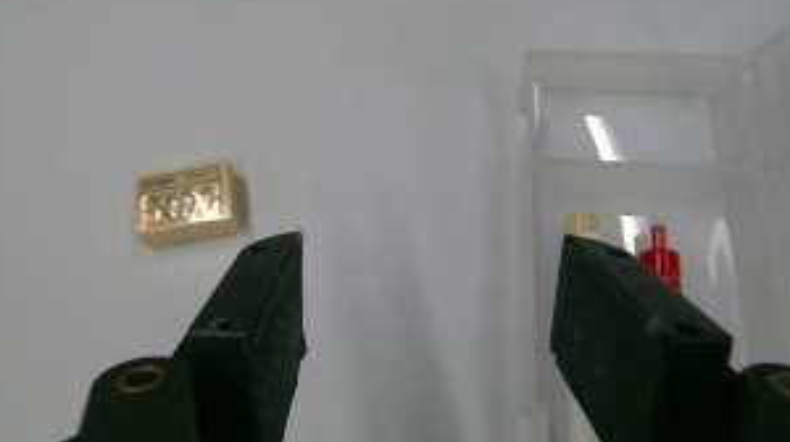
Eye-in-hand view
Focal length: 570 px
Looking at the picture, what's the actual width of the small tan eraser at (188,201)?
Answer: 2.4 cm or so.
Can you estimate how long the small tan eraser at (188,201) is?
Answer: I'd guess 3.5 cm.
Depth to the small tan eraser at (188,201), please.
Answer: Roughly 18.8 cm.
